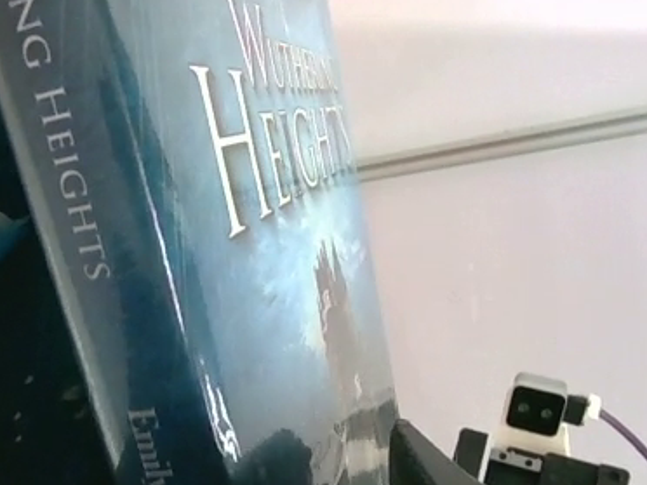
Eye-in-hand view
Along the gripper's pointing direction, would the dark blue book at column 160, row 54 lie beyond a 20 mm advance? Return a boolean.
false
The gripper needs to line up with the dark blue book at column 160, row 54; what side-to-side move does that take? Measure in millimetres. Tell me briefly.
Close to 16 mm left.
